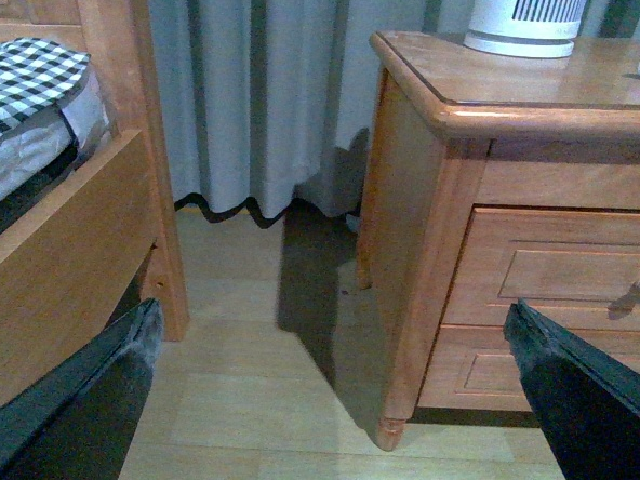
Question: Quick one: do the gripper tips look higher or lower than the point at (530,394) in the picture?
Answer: Higher.

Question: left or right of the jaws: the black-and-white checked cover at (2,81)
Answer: Left.

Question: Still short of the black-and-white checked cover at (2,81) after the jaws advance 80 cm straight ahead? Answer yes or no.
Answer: No.

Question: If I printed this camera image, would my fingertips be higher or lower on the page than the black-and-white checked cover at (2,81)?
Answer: Lower.

